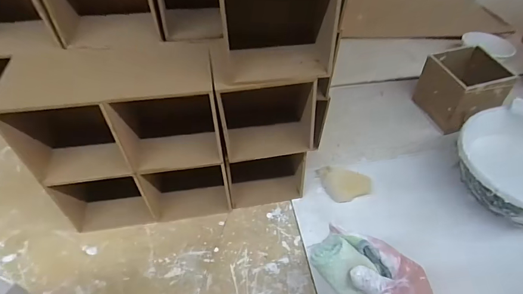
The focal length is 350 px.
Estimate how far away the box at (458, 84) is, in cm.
65.6
